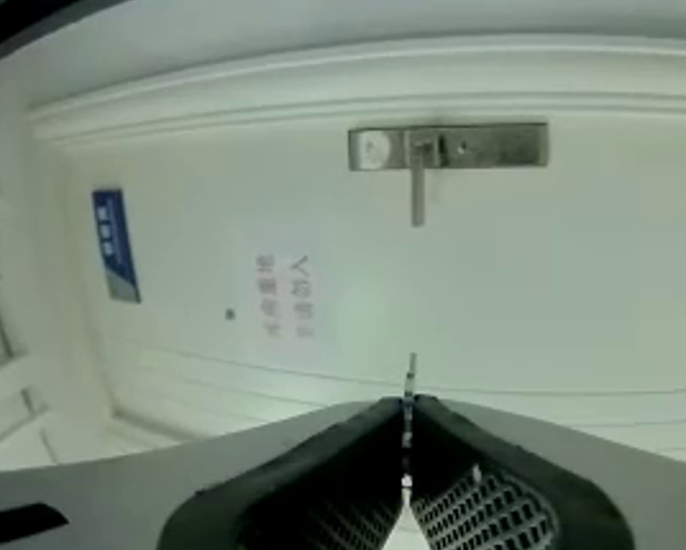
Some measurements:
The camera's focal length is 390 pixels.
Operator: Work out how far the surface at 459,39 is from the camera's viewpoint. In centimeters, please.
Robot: 47.5
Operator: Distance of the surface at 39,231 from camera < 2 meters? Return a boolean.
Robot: True
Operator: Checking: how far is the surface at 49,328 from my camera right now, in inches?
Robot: 44.0
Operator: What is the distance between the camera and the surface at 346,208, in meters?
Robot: 0.682
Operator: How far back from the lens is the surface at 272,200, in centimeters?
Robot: 73.4
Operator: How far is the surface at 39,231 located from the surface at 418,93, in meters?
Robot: 1.153
